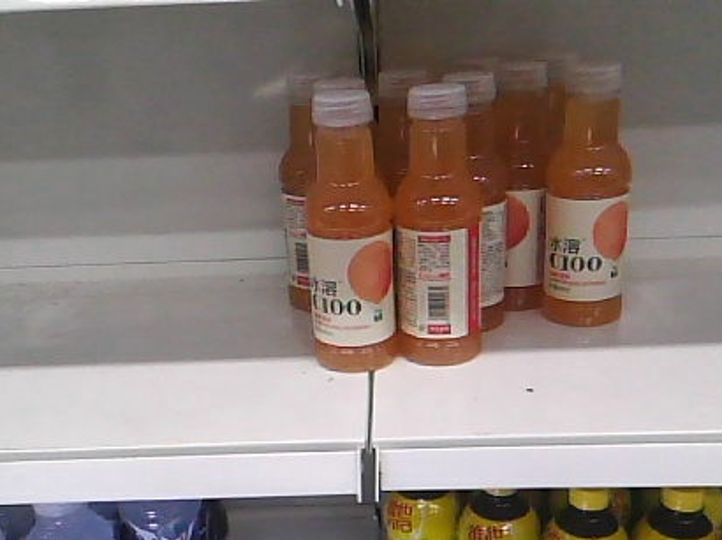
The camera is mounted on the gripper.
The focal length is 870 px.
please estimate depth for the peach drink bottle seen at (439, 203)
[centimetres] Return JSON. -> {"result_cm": 60.2}
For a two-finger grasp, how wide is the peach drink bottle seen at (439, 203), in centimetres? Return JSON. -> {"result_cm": 5.8}
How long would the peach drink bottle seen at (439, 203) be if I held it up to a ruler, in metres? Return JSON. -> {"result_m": 0.197}
